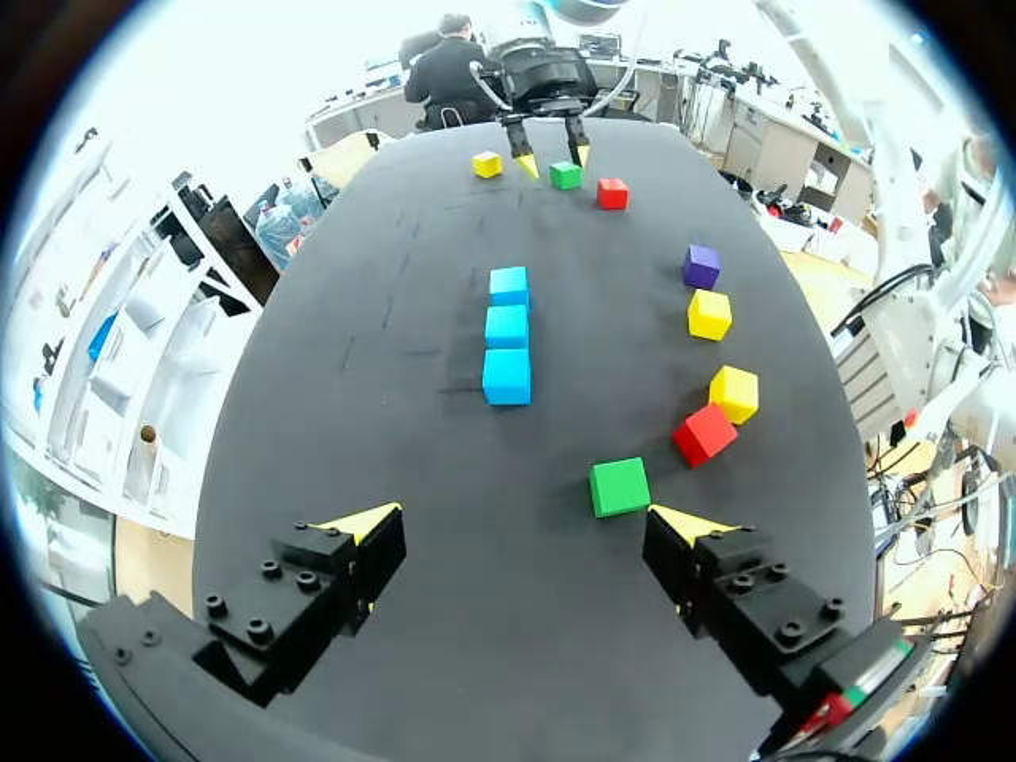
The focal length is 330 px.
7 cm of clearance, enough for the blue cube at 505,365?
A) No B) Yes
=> B) Yes
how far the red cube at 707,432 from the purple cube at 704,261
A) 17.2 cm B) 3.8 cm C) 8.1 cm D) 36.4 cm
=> A) 17.2 cm
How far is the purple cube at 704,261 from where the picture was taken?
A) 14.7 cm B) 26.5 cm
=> B) 26.5 cm
